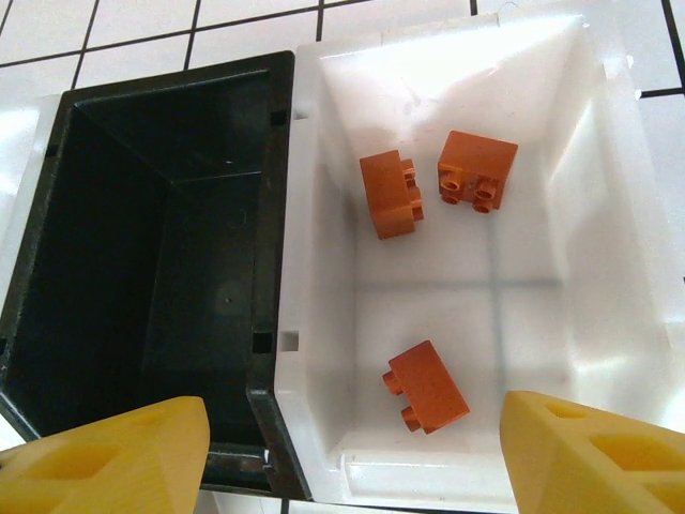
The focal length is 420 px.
Prompt: Which way, right or left, should a helper shove the orange-brown brick at (474, 165), as seen by the camera, so the gap between it and the gripper grows?
Response: right

Prompt: Suppose the right side of the image were blacked out. Would the orange-brown brick at (474, 165) be hidden?
Response: yes

Prompt: Going from the top of the image toward the bottom, which do you get to later: the orange lego at (420, 375) or the orange-brown brick at (474, 165)?
Response: the orange lego

Prompt: With a dark bar growing down from the image's top, would the orange-brown brick at (474, 165) stay uncovered longer than the orange lego at (420, 375)?
Response: no

